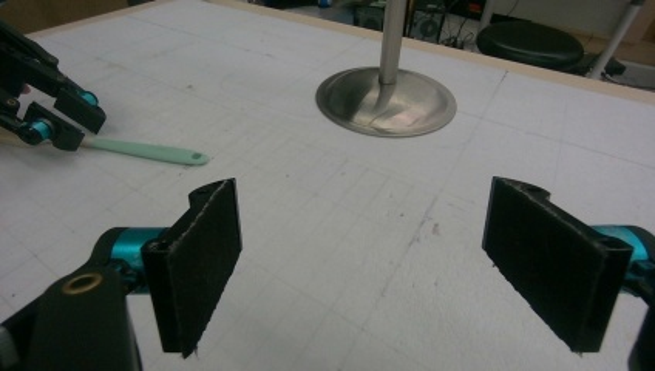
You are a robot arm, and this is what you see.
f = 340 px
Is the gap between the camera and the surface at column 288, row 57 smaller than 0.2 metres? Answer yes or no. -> no
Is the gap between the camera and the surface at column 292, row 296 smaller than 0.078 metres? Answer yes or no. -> no
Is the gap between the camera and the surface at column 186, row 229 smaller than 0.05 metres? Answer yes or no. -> no
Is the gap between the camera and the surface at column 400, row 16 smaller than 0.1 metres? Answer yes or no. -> no
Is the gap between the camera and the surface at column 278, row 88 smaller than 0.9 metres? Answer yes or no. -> yes
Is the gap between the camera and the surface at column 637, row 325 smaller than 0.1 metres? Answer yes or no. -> no
